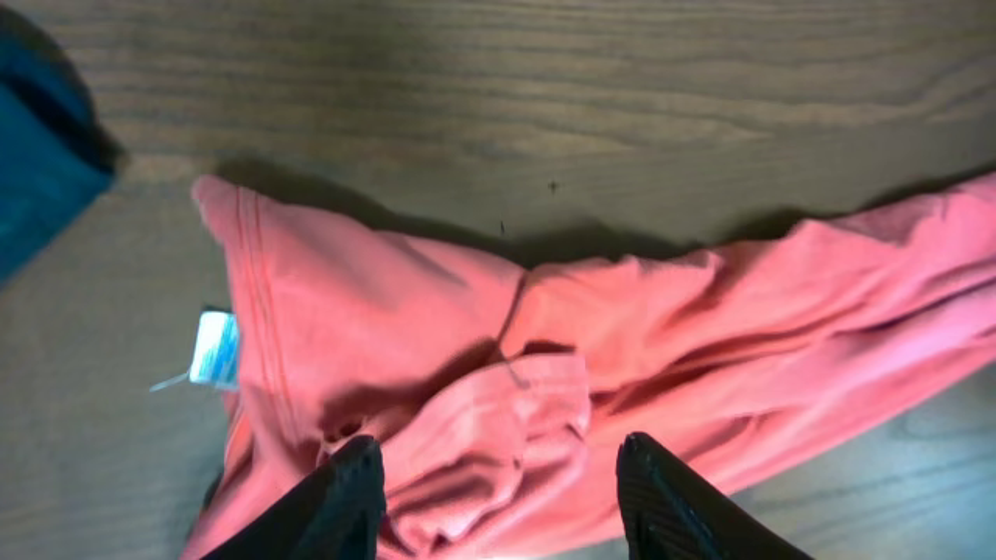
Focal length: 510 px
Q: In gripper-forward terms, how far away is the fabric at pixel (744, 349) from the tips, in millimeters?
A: 180
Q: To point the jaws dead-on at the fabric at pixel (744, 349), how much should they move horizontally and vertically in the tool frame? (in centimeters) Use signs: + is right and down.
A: [+14.4, +9.6]
